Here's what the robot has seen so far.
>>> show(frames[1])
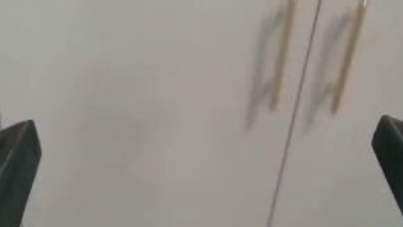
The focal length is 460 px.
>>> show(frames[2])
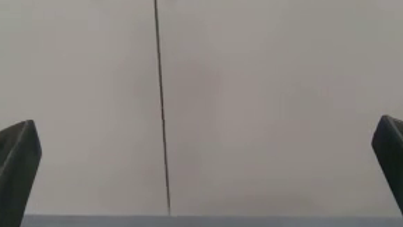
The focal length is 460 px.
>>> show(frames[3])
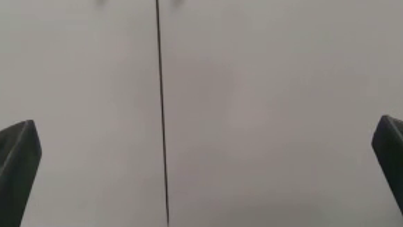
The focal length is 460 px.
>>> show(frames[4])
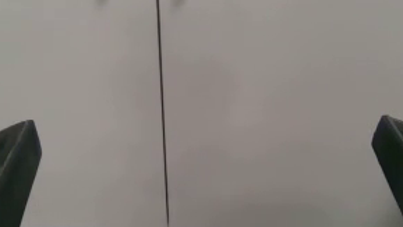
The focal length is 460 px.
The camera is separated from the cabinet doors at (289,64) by 21.6 inches.
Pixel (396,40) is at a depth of 21.0 inches.
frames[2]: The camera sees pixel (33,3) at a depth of 21.2 inches.
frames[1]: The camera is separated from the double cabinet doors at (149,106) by 24.2 inches.
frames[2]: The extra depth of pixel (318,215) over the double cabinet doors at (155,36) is 8.5 inches.
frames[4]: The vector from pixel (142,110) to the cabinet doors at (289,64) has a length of 7.5 inches.
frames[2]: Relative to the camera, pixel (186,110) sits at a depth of 25.2 inches.
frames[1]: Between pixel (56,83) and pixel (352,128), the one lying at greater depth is pixel (352,128).
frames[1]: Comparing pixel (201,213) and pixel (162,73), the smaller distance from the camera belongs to pixel (162,73).
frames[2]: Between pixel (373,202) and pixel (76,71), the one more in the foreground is pixel (76,71).
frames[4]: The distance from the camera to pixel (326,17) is 20.2 inches.
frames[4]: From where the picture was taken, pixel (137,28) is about 20.3 inches away.
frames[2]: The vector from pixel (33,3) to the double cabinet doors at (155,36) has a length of 5.8 inches.
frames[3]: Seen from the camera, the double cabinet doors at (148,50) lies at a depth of 21.0 inches.
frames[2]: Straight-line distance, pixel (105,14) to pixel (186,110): 6.8 inches.
